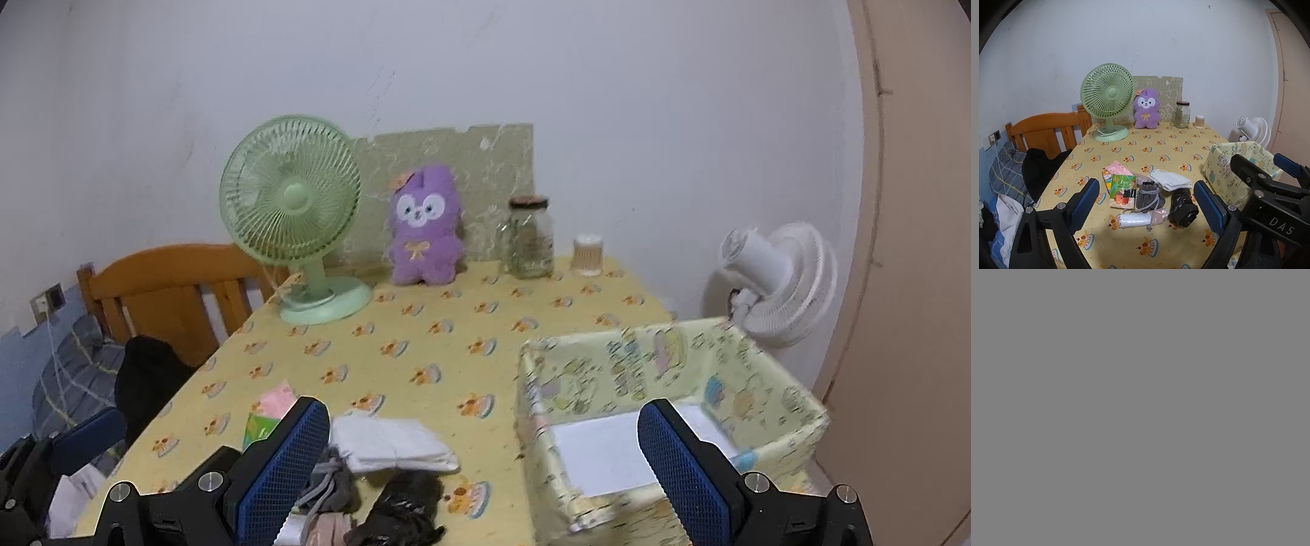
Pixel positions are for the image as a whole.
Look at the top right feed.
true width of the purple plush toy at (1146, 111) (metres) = 0.13
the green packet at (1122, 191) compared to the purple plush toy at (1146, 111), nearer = green packet
